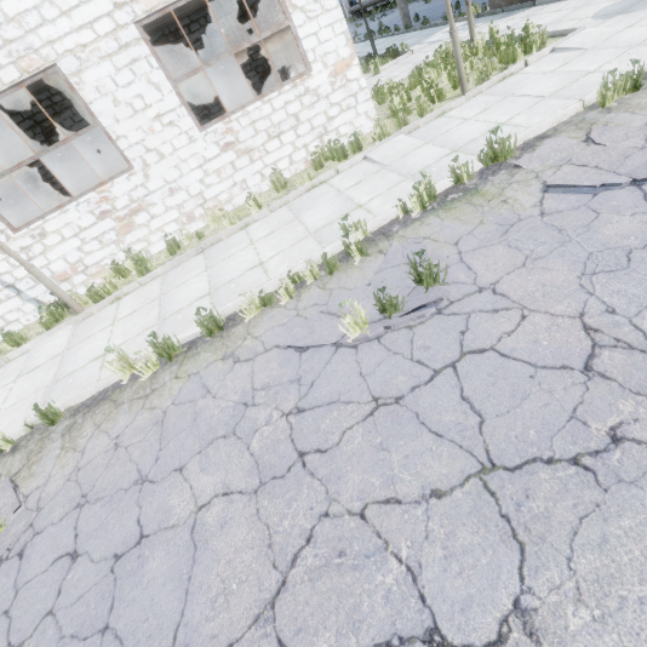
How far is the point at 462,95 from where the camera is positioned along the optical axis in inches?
344

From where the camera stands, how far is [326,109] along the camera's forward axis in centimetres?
907

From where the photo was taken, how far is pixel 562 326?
325cm

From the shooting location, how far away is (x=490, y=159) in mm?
5742

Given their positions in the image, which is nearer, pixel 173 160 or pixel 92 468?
pixel 92 468

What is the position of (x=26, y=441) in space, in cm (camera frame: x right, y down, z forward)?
(-414, 164, 575)

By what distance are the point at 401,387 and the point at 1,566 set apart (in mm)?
4380

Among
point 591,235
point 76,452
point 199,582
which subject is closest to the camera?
point 199,582

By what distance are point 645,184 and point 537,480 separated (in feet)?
12.1

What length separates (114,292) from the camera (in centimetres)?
859

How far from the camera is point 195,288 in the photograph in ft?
23.3

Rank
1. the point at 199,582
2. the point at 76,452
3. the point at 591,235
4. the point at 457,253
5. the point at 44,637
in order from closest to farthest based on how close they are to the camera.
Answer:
1. the point at 199,582
2. the point at 44,637
3. the point at 591,235
4. the point at 457,253
5. the point at 76,452

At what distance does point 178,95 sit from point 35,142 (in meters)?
10.9

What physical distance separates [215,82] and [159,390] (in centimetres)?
1535

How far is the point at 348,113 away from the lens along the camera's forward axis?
926 cm

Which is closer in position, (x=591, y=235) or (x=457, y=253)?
(x=591, y=235)

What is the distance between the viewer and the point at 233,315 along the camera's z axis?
583 centimetres

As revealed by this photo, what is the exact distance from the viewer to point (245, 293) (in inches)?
212

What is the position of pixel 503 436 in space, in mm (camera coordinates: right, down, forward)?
(1337, 832, 2826)

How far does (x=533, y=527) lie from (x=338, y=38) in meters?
9.76

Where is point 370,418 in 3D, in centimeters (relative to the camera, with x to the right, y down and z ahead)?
(43, 84, 346)

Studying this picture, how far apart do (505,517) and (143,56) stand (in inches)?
376

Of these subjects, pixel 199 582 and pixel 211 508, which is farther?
pixel 211 508
